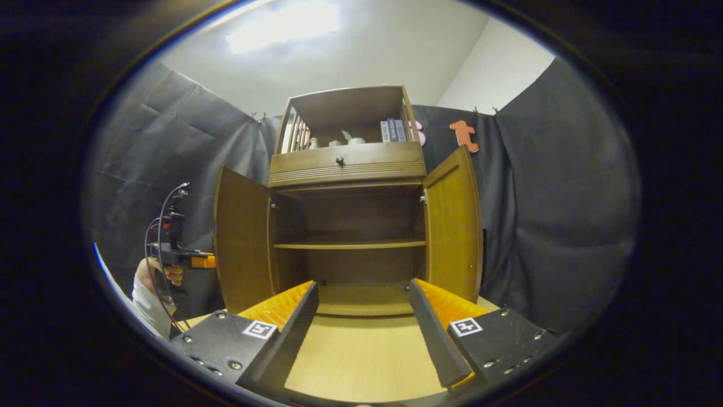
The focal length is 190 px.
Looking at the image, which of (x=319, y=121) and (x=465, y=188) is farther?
(x=319, y=121)

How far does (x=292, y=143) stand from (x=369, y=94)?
52.1 centimetres

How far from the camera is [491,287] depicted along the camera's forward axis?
843mm

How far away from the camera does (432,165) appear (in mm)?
1030

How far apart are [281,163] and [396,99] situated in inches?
29.03

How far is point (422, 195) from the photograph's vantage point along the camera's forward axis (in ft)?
2.07

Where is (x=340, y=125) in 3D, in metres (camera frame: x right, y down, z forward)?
(-0.145, -0.633, 1.103)

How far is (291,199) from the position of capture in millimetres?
815

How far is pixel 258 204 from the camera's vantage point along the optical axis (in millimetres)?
557

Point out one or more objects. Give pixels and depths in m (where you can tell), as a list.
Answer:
- table [361,356]
- brown wooden cabinet [347,164]: 0.627 m

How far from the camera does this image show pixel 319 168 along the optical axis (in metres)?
0.63

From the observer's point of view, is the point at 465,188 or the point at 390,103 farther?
the point at 390,103

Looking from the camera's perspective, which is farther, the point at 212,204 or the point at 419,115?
the point at 419,115

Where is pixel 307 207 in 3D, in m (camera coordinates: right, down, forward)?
(-0.311, -0.004, 0.992)

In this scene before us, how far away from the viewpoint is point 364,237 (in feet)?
3.15

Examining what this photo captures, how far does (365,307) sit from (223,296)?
0.54 meters

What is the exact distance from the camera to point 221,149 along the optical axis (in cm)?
85.2

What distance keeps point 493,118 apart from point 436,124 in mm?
568
